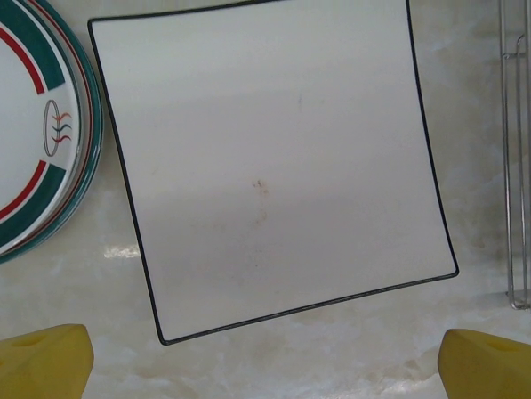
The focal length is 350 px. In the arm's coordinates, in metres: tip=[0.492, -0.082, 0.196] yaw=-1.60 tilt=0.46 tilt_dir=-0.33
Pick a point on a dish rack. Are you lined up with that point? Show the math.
Dish rack: at (522, 55)
Going straight down, the gripper lands at: (233, 262)
Gap right in the picture ≈ 0.238 m
Gap up in the picture ≈ 0.166 m
Picture right, in the arm's axes = (cos(yaw), sin(yaw)) = (cos(-1.60), sin(-1.60)) = (-0.029, -1.000)
Picture up, in the arm's axes = (-sin(yaw), cos(yaw)) = (1.000, -0.029)
Move = gap right · picture right + gap up · picture up = 0.238 · (-0.029, -1.000) + 0.166 · (1.000, -0.029) = (0.159, -0.243) m
Target = tip + move = (0.492, -0.082) + (0.159, -0.243) = (0.651, -0.325) m
Length of the move = √(0.159² + (-0.243)²) = 0.290 m
Lined up (within 0.02 m)? 0.290 ≥ 0.02, so no
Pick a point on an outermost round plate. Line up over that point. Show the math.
Outermost round plate: at (32, 106)
Going straight down, the gripper lands at: (233, 262)
Gap right in the picture ≈ -0.128 m
Gap up in the picture ≈ 0.101 m
Picture right, in the arm's axes = (cos(yaw), sin(yaw)) = (cos(-1.60), sin(-1.60)) = (-0.029, -1.000)
Picture up, in the arm's axes = (-sin(yaw), cos(yaw)) = (1.000, -0.029)
Move = gap right · picture right + gap up · picture up = -0.128 · (-0.029, -1.000) + 0.101 · (1.000, -0.029) = (0.105, 0.125) m
Target = tip + move = (0.492, -0.082) + (0.105, 0.125) = (0.597, 0.043) m
Length of the move = √(0.105² + 0.125²) = 0.163 m
Lined up to begin with (within 0.02 m)? 0.163 ≥ 0.02, so no
